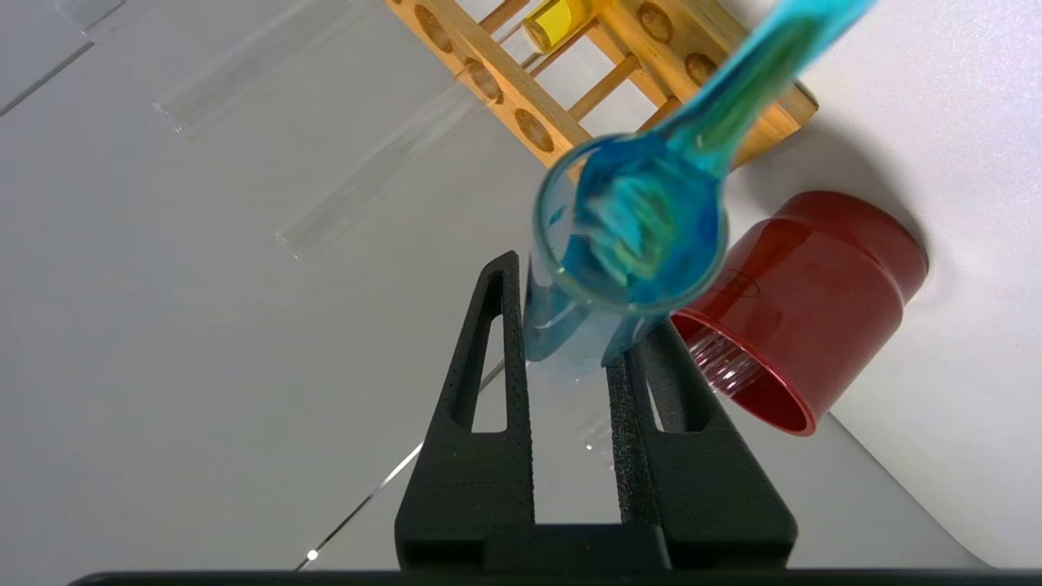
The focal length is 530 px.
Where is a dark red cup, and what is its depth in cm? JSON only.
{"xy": [794, 320], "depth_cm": 21.3}
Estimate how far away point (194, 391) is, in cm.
39.4
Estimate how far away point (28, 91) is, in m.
0.396
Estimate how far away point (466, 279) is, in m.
0.418
